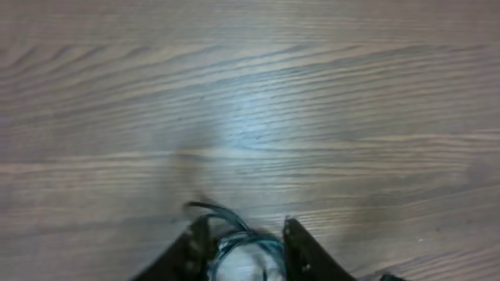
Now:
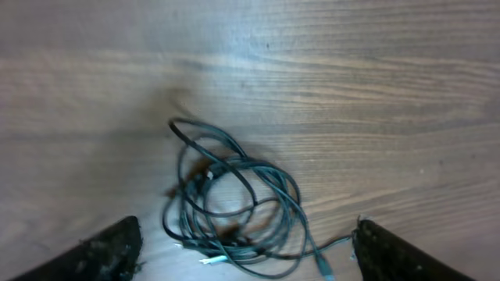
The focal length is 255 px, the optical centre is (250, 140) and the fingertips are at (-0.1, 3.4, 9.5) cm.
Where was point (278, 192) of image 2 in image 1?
[282, 264]
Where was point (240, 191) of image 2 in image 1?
[248, 263]
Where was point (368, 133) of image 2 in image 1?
[359, 206]
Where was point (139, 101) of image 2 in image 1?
[148, 191]
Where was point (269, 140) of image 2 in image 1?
[267, 218]
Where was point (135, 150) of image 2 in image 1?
[146, 234]
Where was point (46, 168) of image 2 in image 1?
[65, 258]
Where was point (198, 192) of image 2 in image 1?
[210, 268]
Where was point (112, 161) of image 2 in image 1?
[127, 247]
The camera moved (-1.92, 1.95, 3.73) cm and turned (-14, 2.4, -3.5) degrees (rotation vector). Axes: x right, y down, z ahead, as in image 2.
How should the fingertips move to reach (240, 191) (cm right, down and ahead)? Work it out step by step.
In image 1: (248, 263)
Lens distortion: small
Corrected for the turn = (248, 263) rotated by (14, -2.4, 3.5) degrees = (233, 193)
Disparity in x = 233 - 240 = -7 px, too small to triangulate
Depth by eye ≈ 28.9 cm
Right of the camera = (x - centre x) · depth / focal length = (240 - 250) · 28.9 / 255 = -1.1 cm
Down from the camera = (y - centre y) · depth / focal length = (191 - 140) · 28.9 / 255 = 5.8 cm
Offset = (right, down, depth) - fingertips = (-1.1, 5.8, 28.9) - (-0.1, 3.4, 9.5) = (-1.0, 2.4, 19.4) cm
Between the fingers? no
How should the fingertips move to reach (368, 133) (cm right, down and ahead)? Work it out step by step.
In image 1: (359, 206)
Lens distortion: small
Corrected for the turn = (359, 206) rotated by (14, -2.4, 3.5) degrees = (341, 148)
Disparity in x = 341 - 368 = -27 px
Pixels from centre = 341 - 250 = 91 px
Depth = (focal length · move right - pixels from centre · move ahead) / disparity = (255 · (-1.92) - 91 · 3.73) / (-27) = (-489.6 - 339.43) / (-27) = -829.03 / (-27) = 30.7 cm
Right of the camera = (x - centre x) · depth / focal length = (368 - 250) · 30.7 / 255 = 14.2 cm
Down from the camera = (y - centre y) · depth / focal length = (133 - 140) · 30.7 / 255 = -0.8 cm
Offset = (right, down, depth) - fingertips = (14.2, -0.8, 30.7) - (-0.1, 3.4, 9.5) = (14.3, -4.2, 21.2) cm
Between the fingers? no
